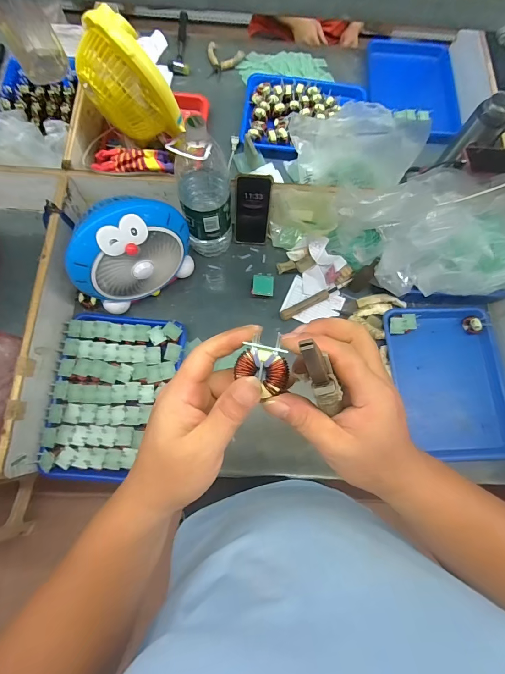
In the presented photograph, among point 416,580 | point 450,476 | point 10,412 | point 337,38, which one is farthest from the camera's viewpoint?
point 337,38

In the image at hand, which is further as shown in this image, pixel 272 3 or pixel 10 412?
pixel 10 412

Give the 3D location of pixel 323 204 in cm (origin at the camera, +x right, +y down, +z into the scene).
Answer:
(14.5, -27.1, 68.8)

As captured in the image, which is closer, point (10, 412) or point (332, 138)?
point (10, 412)

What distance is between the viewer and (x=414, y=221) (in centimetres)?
58.7

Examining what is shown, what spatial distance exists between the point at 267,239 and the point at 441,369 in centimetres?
51.1

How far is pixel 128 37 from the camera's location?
634 millimetres

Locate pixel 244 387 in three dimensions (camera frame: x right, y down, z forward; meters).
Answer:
(-0.005, 0.036, 0.242)

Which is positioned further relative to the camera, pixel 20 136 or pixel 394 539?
pixel 20 136

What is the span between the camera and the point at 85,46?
0.664 metres

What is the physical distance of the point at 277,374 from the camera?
0.837 feet

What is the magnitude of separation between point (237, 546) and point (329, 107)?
3.447 feet

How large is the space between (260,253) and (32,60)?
526mm

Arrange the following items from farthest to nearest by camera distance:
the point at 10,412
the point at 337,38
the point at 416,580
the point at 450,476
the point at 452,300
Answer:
the point at 337,38, the point at 452,300, the point at 10,412, the point at 450,476, the point at 416,580

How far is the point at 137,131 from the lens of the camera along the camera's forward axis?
0.765 meters

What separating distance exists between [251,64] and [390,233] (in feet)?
2.511

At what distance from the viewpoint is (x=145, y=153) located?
2.523ft

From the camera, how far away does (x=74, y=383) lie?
2.242 ft

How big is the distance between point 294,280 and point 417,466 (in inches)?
23.10

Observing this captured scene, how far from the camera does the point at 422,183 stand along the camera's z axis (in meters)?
0.758

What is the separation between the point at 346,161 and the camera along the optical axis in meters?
0.748

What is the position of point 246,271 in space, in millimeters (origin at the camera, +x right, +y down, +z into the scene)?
(-14, -161, 821)

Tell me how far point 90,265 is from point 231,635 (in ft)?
1.852
